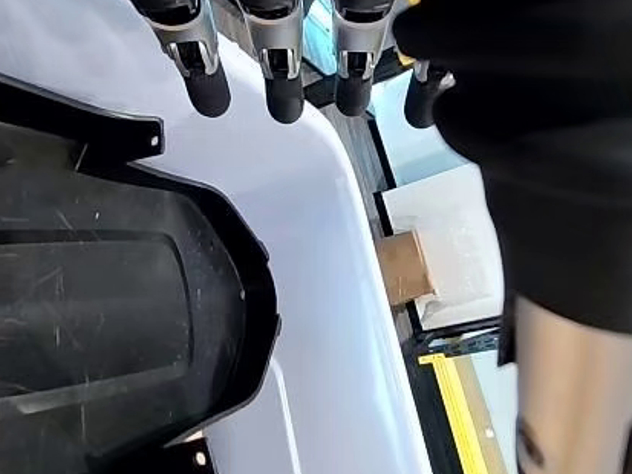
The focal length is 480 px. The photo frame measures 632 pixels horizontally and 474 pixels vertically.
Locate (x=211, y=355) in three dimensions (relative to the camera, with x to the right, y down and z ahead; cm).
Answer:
(-5.8, 6.5, 26.7)

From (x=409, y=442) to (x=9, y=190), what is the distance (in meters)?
0.24

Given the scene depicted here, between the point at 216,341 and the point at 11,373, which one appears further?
the point at 216,341

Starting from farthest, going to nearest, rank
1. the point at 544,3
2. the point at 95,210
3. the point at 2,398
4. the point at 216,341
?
the point at 216,341
the point at 95,210
the point at 2,398
the point at 544,3

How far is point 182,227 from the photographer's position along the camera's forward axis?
0.27m

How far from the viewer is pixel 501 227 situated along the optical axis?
0.207 ft

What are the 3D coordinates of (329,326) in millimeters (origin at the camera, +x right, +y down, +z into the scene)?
(9, 56, 304)

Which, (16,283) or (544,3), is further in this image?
(16,283)

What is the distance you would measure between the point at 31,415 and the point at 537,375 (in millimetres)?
169

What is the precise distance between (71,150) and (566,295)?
0.21 m

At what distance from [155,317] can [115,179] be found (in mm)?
70

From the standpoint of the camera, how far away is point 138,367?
8.57 inches

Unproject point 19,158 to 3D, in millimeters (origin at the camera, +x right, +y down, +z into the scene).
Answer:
(-116, -31, 185)

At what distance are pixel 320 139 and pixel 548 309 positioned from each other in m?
0.25

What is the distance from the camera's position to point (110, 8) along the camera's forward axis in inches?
6.22

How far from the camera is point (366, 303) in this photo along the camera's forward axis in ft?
0.99

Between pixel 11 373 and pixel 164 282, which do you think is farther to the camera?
pixel 164 282

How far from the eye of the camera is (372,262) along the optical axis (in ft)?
1.01

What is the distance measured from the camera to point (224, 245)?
0.31m

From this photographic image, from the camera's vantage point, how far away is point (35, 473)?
0.536 ft

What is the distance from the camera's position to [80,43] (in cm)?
16.7

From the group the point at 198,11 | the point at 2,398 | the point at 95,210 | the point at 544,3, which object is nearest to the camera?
the point at 544,3
